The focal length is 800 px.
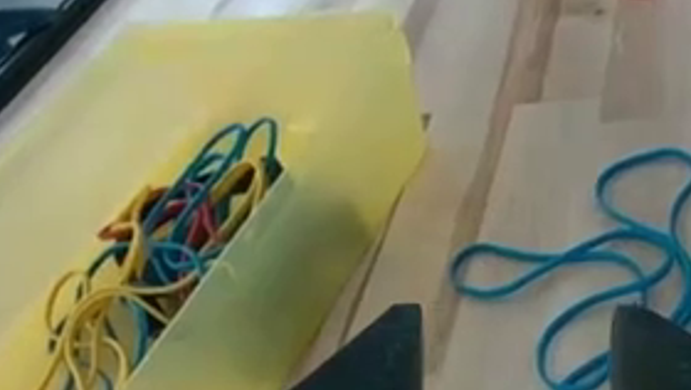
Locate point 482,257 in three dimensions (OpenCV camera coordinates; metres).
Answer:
(0.056, 0.025, 0.319)

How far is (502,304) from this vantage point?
29.7 centimetres

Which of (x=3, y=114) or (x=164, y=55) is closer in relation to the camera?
(x=164, y=55)

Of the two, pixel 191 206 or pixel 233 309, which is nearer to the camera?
pixel 233 309

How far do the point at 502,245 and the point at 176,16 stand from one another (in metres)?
0.399

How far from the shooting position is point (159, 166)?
0.473 m

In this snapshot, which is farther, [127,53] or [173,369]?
[127,53]

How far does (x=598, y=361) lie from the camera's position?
0.855 feet

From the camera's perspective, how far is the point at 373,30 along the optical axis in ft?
1.199

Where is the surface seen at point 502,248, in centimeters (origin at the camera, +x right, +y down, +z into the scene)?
(6.3, 2.1, 31.6)

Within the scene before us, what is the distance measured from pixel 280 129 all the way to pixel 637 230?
0.222 metres

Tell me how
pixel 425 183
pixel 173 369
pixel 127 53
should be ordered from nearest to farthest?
pixel 173 369 → pixel 425 183 → pixel 127 53

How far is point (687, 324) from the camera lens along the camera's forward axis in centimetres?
25.7

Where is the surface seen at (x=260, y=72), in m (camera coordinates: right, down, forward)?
(-0.044, -0.065, 0.434)

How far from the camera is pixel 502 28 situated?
439 millimetres

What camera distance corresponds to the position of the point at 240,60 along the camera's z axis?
43.6 centimetres

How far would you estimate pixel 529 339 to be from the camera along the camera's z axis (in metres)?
0.281

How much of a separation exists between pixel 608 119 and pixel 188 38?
228 mm

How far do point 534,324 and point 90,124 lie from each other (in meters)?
0.271

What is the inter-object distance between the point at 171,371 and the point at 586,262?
153 millimetres

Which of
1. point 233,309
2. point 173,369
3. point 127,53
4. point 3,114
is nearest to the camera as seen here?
point 173,369

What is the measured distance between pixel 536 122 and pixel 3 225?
26.3 centimetres

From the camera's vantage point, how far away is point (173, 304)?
1.140 feet
